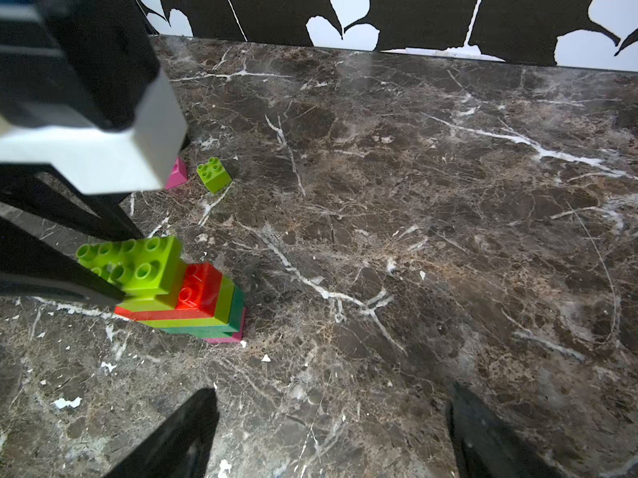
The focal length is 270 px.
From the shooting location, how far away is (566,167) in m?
0.274

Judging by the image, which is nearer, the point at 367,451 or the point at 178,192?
the point at 367,451

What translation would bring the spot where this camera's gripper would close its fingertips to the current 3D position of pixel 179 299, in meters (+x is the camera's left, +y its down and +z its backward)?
(0.094, -0.016, -0.083)

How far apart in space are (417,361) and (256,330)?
5.89 inches

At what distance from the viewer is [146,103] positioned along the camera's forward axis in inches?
3.10

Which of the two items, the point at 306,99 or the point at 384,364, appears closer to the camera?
the point at 384,364

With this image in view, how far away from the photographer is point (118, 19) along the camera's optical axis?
7.0 centimetres

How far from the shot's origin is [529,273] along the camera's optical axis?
0.233 m

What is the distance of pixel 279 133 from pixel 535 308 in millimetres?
357

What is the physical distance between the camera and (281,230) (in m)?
0.312

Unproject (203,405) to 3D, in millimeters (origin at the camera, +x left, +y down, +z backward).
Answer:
(37, 50, -86)

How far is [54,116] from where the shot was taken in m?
0.068

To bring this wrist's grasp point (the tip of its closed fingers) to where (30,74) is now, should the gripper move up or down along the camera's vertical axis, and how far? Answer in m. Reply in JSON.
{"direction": "up", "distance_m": 0.085}

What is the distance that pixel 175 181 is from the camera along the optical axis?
0.380 m

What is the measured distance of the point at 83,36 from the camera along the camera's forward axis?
0.197 ft

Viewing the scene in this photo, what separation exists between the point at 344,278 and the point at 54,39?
0.782ft

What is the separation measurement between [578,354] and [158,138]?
0.977 feet

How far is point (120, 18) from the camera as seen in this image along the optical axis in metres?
0.070

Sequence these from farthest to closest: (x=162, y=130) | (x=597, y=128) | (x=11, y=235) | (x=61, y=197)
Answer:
1. (x=597, y=128)
2. (x=61, y=197)
3. (x=11, y=235)
4. (x=162, y=130)

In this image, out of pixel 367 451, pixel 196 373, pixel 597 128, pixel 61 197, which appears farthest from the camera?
pixel 597 128

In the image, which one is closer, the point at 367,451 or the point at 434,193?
the point at 367,451

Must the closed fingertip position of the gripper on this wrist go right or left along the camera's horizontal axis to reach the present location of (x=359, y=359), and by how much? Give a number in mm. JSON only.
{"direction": "right", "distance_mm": 31}

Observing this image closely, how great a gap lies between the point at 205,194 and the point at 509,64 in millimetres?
446

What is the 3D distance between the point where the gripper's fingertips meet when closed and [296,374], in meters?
0.155

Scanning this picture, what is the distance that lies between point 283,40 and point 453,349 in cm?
59.3

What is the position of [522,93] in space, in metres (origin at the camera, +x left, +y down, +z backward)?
(-0.259, -0.172, -0.334)

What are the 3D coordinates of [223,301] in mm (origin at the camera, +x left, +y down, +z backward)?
(73, 45, -206)
